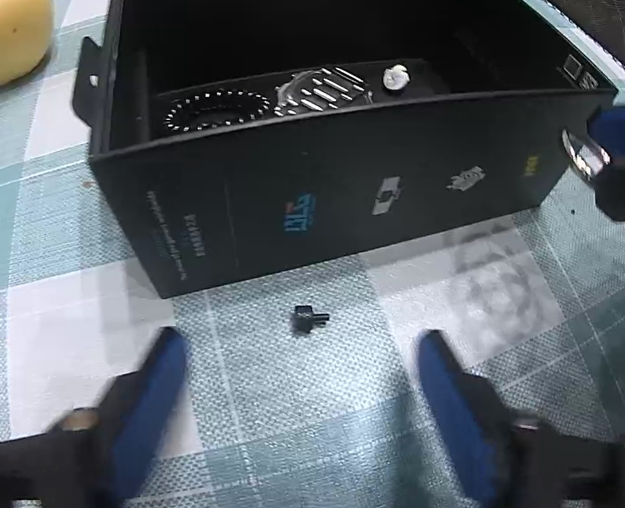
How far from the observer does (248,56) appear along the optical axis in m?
0.190

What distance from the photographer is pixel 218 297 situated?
143mm

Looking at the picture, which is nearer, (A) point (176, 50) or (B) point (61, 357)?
(B) point (61, 357)

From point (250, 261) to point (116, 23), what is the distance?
0.303 ft

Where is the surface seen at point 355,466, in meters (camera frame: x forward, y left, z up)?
(0.118, -0.014, -0.067)

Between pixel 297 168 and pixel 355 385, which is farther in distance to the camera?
pixel 355 385

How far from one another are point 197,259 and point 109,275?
0.149 ft

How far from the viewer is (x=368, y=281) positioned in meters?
0.151

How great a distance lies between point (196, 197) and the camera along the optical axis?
0.329ft

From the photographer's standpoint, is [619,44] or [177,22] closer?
[177,22]

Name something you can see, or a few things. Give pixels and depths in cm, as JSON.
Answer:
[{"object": "small black stud", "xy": [308, 319], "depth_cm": 13.5}, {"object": "checked cloth", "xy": [273, 449], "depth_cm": 11.9}]

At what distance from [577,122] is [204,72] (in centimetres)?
17.1

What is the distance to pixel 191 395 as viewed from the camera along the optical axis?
12.5cm

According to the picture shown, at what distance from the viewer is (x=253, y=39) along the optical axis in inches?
7.18

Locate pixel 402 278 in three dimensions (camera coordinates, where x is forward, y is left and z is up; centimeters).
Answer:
(15.3, -3.4, -0.9)

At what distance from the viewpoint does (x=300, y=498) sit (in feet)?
0.366

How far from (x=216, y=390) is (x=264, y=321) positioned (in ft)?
0.095

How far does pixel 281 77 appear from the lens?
8.00 inches
